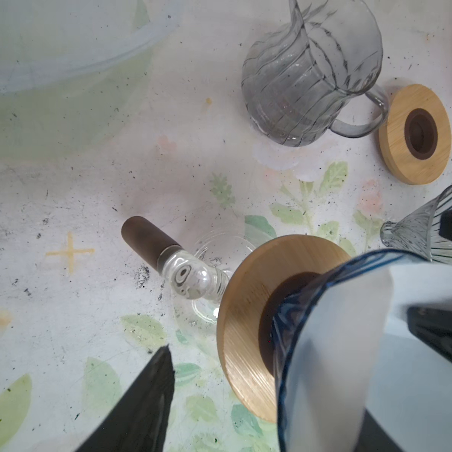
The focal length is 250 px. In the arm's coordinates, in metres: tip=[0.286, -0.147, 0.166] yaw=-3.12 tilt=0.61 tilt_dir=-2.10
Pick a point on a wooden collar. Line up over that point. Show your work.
Wooden collar: at (247, 313)
Going straight down, the gripper lands at: (212, 328)
Offset right in the picture ≈ 0.018 m
Offset up in the picture ≈ 0.006 m
Picture right, in the arm's axes = (cos(yaw), sin(yaw)) = (cos(-3.12), sin(-3.12)) = (-1.000, -0.022)
Picture up, in the arm's axes = (-sin(yaw), cos(yaw)) = (0.022, -1.000)
Move = offset right × picture right + offset up × picture up = 0.018 × (-1.000, -0.022) + 0.006 × (0.022, -1.000) = (-0.018, -0.006) m
New position = tip + move = (0.286, -0.147) + (-0.018, -0.006) = (0.268, -0.153) m
Distance to move = √((-0.018)² + (-0.006)²) = 0.019 m
Lined up already (within 0.02 m)? 0.019 < 0.02, so yes
